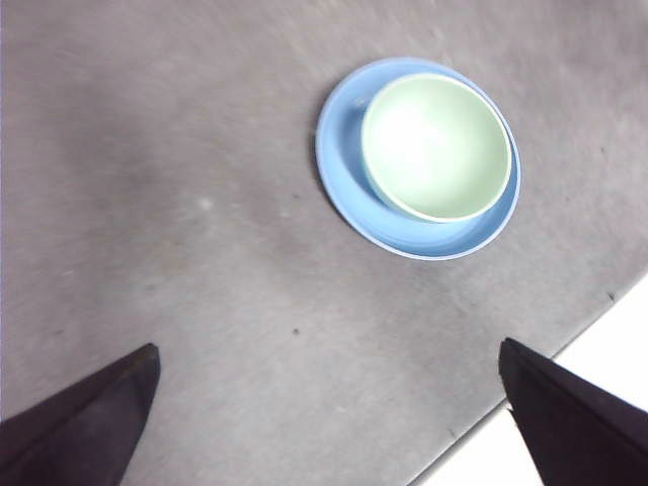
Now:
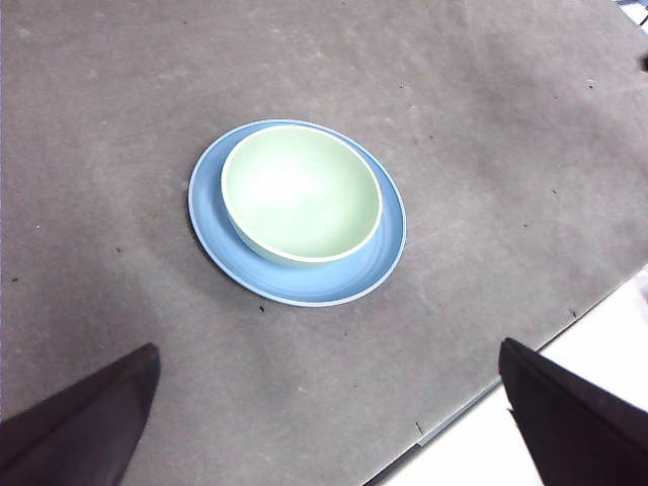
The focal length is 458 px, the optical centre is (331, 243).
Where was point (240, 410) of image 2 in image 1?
[285, 435]
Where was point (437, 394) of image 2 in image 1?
[470, 399]
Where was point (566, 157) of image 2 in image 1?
[622, 104]
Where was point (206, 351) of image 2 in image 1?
[248, 382]
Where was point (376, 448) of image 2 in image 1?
[411, 456]
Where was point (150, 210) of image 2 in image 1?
[176, 238]
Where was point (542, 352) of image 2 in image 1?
[576, 343]
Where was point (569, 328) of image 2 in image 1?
[606, 314]
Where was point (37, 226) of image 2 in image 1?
[71, 272]
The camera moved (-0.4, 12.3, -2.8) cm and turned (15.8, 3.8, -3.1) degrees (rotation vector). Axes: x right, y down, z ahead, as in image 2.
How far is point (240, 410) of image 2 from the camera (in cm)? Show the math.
Same point in image 1: (285, 435)
Lens distortion: small
Corrected for the turn = (285, 435) rotated by (-15.8, -3.8, 3.1) degrees = (227, 607)
Shift in y = 607 - 410 = 197 px
Pixels from centre = 607 - 243 = 364 px
Depth = (focal length × move down - pixels from centre × move ahead) / shift = (458 × 12.3 - 364 × (-2.8)) / 197 = (5633.4 - (-1019.2)) / 197 = 6652.6 / 197 = 33.8 cm
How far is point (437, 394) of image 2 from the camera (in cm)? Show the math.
Same point in image 1: (470, 399)
Lens distortion: small
Corrected for the turn = (470, 399) rotated by (-15.8, -3.8, 3.1) degrees = (442, 562)
Shift in y = 562 - 394 = 168 px
Pixels from centre = 562 - 243 = 319 px
Depth = (focal length × move down - pixels from centre × move ahead) / shift = (458 × 12.3 - 319 × (-2.8)) / 168 = (5633.4 - (-893.2)) / 168 = 6526.6 / 168 = 38.8 cm
